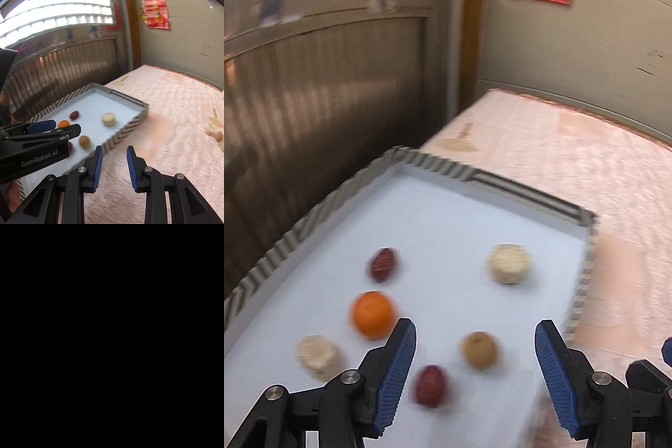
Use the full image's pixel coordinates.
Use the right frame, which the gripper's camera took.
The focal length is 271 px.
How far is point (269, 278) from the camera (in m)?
0.178
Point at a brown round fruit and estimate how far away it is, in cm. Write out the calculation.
Location: (479, 349)
Opposite edges: (463, 359), (496, 341)
Apparent size = sqrt((496 - 463)**2 + (359 - 341)**2) = 38 px
Real size ~ 2.3 cm
Distance = focal length * real size / apparent size = 271 * 2.3 / 38 = 16.4 cm
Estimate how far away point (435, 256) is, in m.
0.227
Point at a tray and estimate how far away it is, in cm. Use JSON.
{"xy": [441, 231], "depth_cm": 24.6}
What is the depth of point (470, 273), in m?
0.218
